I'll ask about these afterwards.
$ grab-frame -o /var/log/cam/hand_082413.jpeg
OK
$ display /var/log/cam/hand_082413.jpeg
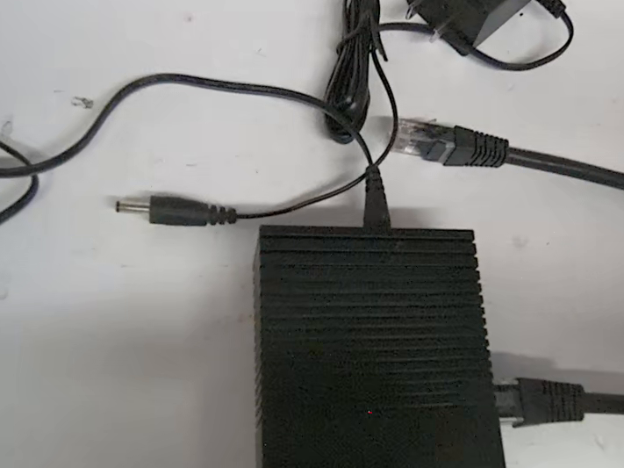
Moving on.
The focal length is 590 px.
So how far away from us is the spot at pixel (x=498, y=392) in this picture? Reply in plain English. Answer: I'd say 6.5 inches.
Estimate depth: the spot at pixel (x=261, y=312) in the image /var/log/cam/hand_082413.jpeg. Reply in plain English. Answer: The spot at pixel (x=261, y=312) in the image /var/log/cam/hand_082413.jpeg sits about 6.3 inches away.
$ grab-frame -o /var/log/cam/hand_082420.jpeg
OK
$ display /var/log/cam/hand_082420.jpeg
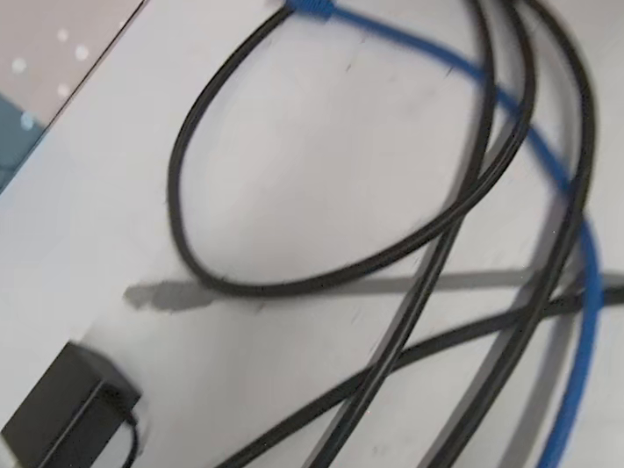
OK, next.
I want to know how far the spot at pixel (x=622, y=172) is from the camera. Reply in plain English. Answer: That's 8.7 inches.
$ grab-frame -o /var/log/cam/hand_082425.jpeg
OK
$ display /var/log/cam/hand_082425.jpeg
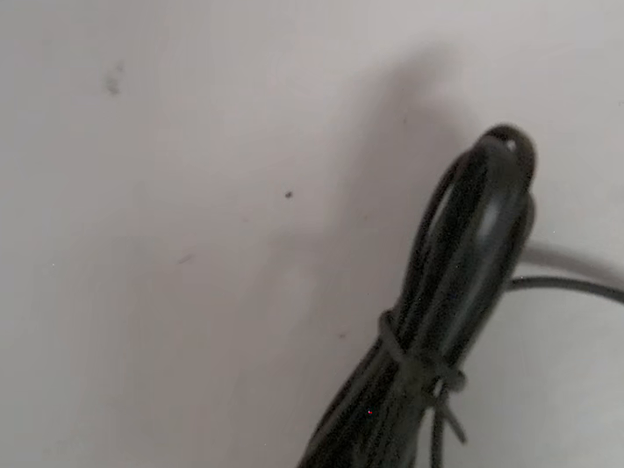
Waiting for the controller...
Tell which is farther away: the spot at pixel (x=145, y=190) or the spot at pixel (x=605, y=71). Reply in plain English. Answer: The spot at pixel (x=145, y=190) is more distant.
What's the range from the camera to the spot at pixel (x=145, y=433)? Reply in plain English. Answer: Estimated at 4.2 inches.
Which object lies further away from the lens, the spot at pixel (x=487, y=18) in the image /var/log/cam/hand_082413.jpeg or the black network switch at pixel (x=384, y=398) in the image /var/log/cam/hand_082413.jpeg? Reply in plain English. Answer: The spot at pixel (x=487, y=18) in the image /var/log/cam/hand_082413.jpeg is farther.
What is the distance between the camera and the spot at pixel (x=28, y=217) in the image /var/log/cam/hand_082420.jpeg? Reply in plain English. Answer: I'd say 15.1 inches.
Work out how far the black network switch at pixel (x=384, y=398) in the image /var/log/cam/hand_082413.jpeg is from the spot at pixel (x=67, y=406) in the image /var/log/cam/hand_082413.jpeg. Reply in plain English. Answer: Looks like 3.5 inches.
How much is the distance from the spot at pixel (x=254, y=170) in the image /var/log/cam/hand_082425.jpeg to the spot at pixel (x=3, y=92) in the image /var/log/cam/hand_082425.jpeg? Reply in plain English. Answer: It comes to 1.9 inches.
